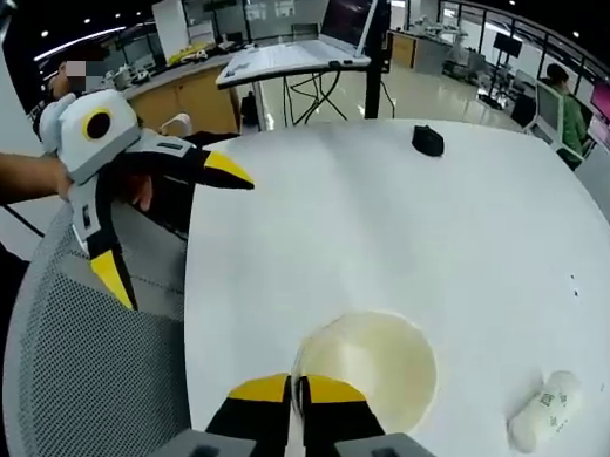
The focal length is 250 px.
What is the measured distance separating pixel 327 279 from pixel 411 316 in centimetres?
10.2

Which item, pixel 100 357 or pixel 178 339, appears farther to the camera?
pixel 178 339

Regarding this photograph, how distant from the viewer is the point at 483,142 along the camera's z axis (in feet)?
1.599

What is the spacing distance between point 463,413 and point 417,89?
12.004 feet

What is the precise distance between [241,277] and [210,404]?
148 millimetres

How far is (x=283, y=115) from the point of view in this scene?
2.210m

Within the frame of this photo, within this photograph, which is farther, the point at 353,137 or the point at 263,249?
the point at 353,137

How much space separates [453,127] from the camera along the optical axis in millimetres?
522

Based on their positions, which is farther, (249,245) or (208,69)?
(208,69)

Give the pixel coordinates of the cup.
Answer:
(546, 409)

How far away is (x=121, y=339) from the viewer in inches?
7.16

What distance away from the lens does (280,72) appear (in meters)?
0.361

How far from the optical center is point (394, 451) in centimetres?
4.1

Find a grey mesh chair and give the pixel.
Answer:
(95, 387)

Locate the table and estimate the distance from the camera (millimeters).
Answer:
(386, 224), 316 millimeters

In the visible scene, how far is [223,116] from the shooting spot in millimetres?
1682

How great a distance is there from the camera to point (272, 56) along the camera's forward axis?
43.4 centimetres

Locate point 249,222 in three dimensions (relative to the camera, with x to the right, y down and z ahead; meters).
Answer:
(-0.075, -0.009, 0.327)

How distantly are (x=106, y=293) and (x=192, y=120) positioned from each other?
1.829 metres

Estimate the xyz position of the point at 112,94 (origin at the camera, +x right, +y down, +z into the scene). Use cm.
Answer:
(-15.8, -12.1, 13.7)
